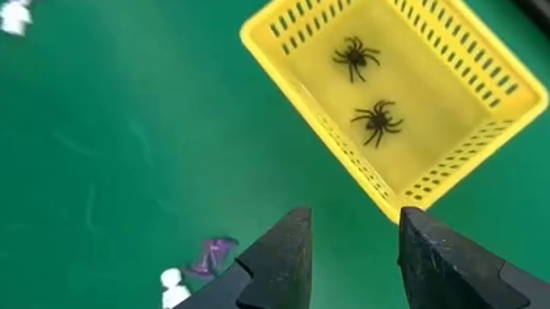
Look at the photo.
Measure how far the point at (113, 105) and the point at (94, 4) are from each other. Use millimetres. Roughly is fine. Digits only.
85
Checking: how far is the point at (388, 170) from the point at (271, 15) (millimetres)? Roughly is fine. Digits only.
126
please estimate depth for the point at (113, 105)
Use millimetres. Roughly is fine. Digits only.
339
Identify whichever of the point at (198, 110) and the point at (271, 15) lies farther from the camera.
point at (198, 110)
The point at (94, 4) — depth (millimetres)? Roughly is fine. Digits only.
355
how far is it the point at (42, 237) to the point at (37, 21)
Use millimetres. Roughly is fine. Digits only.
171
